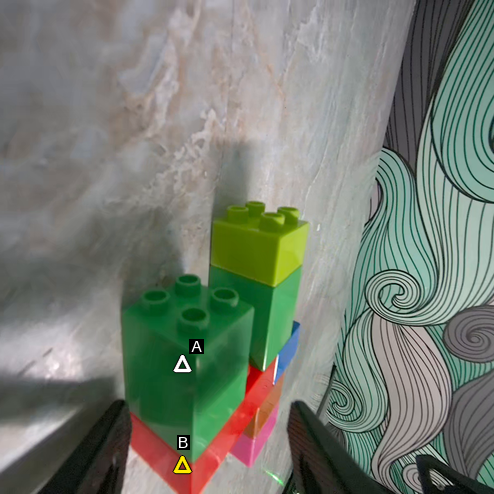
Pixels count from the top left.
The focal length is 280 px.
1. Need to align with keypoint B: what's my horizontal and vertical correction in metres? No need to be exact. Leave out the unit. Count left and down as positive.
0.01, 0.01
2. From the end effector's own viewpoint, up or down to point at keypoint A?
up
